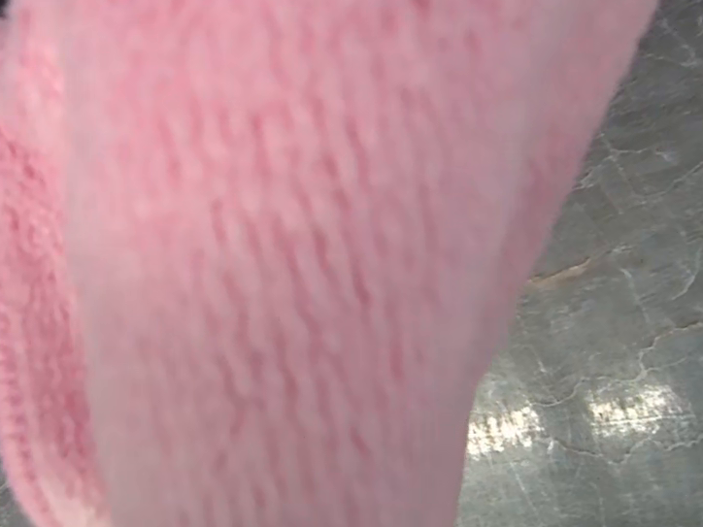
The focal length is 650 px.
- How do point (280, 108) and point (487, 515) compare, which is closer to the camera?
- Point (280, 108).
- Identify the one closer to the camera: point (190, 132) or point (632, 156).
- That's point (190, 132).
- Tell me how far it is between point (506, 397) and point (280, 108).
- It's about 23.5 cm.
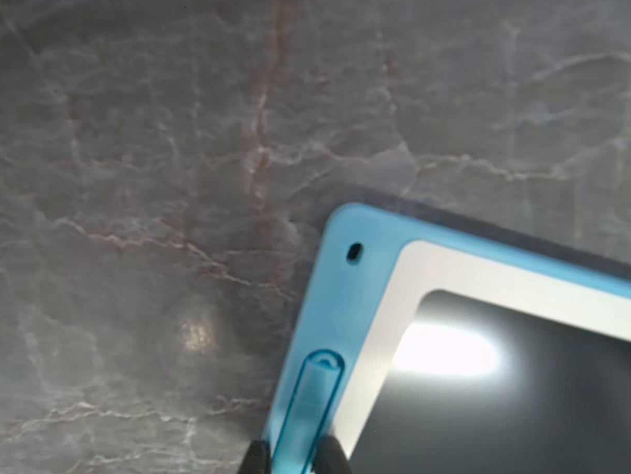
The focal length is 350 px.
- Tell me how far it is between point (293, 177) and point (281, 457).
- It's about 6.8 cm.
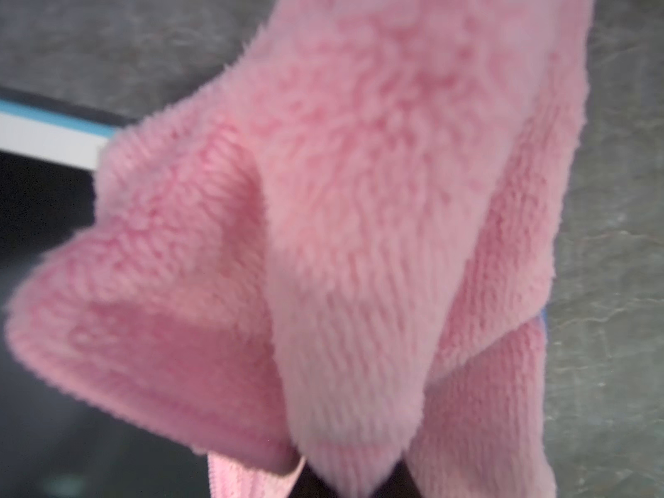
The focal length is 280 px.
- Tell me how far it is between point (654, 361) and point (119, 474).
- It's about 20.2 cm.
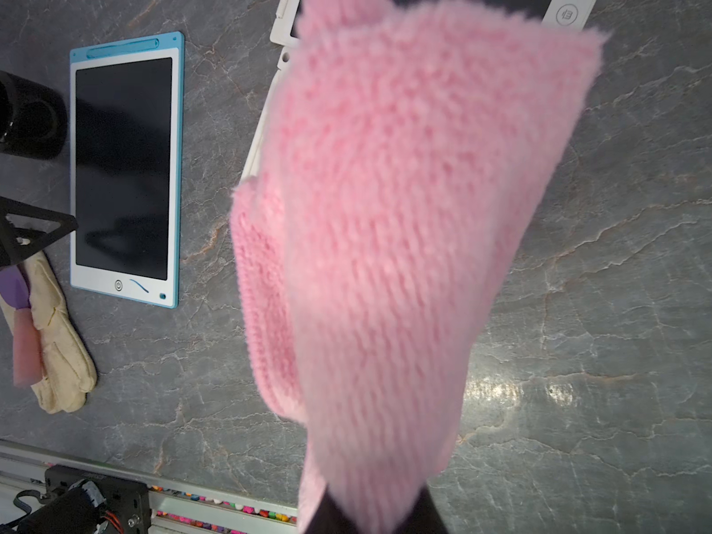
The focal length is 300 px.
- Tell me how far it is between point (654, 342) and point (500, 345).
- It's about 10.1 cm.
